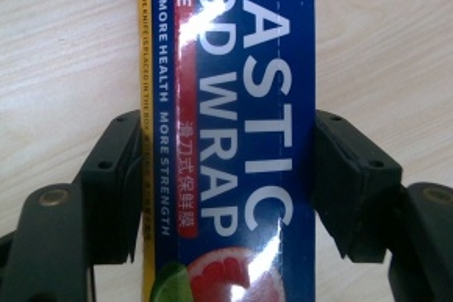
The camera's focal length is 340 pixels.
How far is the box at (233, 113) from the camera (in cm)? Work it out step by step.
Real size ~ 4.4 cm
Edges: (142, 115), (312, 112)
Size in the image = sqrt((312 - 142)**2 + (115 - 112)**2) = 170 px
Depth = focal length * real size / size in the image = 340 * 4.4 / 170 = 8.8 cm
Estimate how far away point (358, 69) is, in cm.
21.1
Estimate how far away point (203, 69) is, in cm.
8.1
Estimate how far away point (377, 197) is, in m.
0.07
